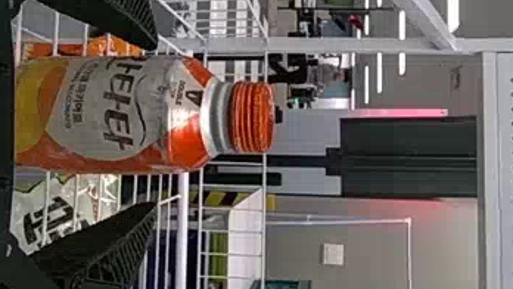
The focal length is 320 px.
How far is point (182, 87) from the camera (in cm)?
14.9
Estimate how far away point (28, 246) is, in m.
0.327
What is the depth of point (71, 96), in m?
0.146
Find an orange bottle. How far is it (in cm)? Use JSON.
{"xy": [130, 115], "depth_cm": 14.3}
